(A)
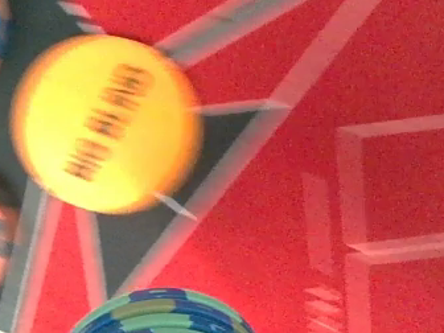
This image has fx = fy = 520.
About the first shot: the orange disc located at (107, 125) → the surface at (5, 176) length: 0.034 m
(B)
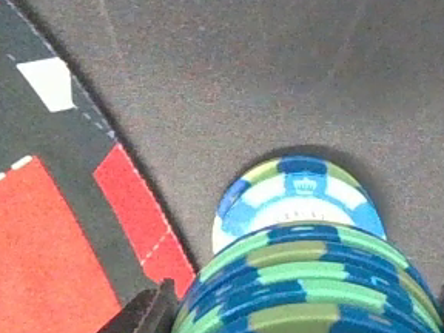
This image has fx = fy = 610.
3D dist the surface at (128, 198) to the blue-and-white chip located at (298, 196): 0.040 m
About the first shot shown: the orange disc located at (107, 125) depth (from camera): 0.140 m
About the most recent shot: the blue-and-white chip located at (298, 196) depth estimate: 0.131 m
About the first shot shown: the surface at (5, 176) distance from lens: 0.142 m
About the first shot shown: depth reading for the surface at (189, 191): 0.149 m
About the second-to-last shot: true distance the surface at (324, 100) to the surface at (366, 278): 0.053 m
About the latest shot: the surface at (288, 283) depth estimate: 0.076 m
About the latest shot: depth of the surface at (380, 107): 0.137 m
